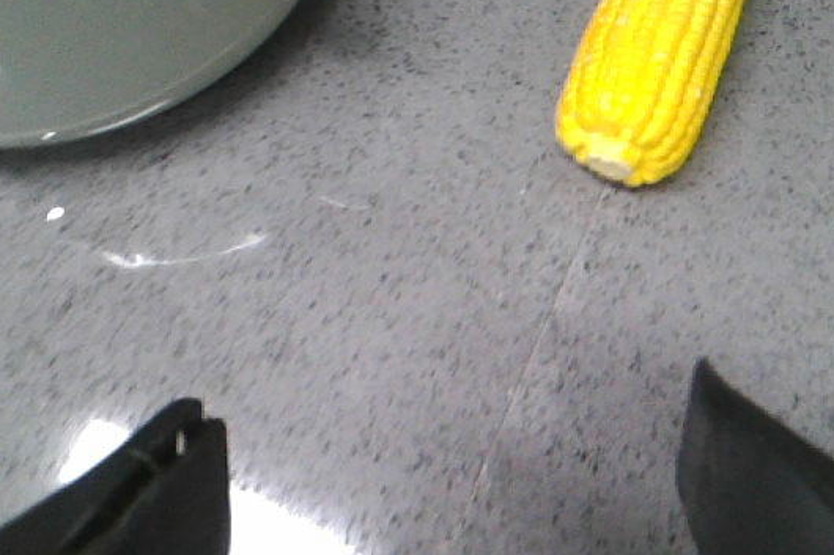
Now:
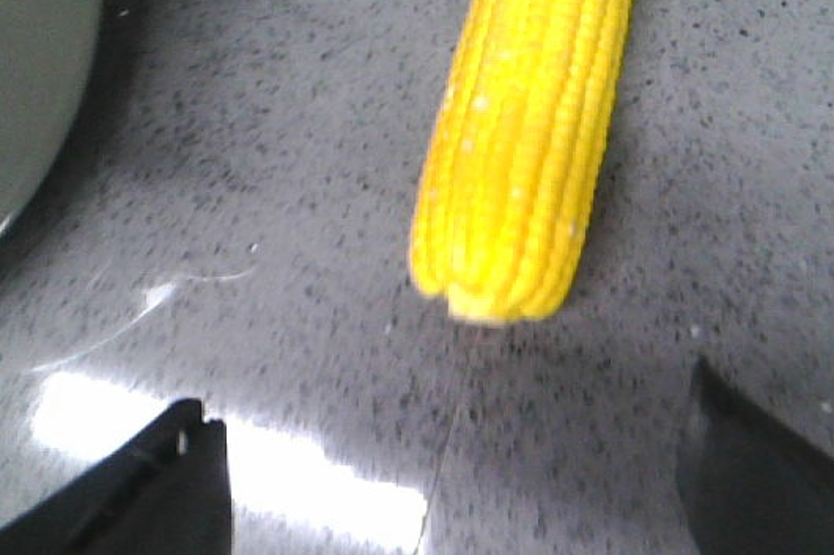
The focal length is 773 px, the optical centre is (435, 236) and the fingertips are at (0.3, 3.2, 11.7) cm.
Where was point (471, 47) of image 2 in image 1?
out of view
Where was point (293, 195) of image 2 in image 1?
[458, 82]
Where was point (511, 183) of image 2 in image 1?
[655, 49]
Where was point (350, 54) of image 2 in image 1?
out of view
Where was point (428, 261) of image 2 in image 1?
[577, 106]
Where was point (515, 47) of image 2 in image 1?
out of view
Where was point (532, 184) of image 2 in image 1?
[672, 52]
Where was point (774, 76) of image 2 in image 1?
out of view
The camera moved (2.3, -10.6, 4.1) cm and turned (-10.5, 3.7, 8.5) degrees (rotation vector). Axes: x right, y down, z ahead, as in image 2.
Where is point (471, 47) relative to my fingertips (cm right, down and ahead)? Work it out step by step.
Same point in image 1: out of view, so can't triangulate
Depth by eye ≈ 22.9 cm
Right of the camera = (x - centre x) * depth / focal length = (471 - 435) * 22.9 / 773 = 1.1 cm
Down from the camera = (y - centre y) * depth / focal length = (47 - 236) * 22.9 / 773 = -5.6 cm
Offset = (right, down, depth) - fingertips = (1.1, -5.6, 22.9) - (0.3, 3.2, 11.7) = (0.8, -8.8, 11.2) cm
Would the fingertips close on that exact spot? no
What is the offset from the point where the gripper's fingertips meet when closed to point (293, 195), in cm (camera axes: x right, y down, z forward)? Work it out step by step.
Same point in image 1: (458, 82)
Lens distortion: small
Without the rotation = (458, 82) rotated by (10.5, -3.7, -8.5) degrees = (373, -70)
Disparity in y = -70 - 195 = -265 px
Pixels from centre = -70 - 236 = -306 px
Depth = (focal length * move down - pixels from centre * move ahead) / disparity = (773 * (-10.6) - (-306) * 4.1) / (-265) = (-8193.8 - (-1254.6)) / (-265) = -6939.2 / (-265) = 26.2 cm
Right of the camera = (x - centre x) * depth / focal length = (293 - 435) * 26.2 / 773 = -4.8 cm
Down from the camera = (y - centre y) * depth / focal length = (195 - 236) * 26.2 / 773 = -1.4 cm
Offset = (right, down, depth) - fingertips = (-4.8, -1.4, 26.2) - (0.3, 3.2, 11.7) = (-5.1, -4.6, 14.5) cm
Would the fingertips close on that exact spot? no
